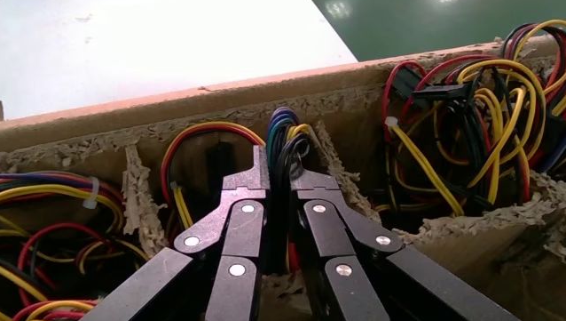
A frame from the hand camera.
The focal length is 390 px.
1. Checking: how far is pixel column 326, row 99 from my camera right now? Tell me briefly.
Depth: 19.8 cm.
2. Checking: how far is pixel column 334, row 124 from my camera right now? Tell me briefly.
Depth: 20.8 cm.
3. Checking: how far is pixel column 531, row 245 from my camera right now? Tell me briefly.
Depth: 19.0 cm.
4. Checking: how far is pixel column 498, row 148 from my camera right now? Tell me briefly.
Depth: 17.6 cm.
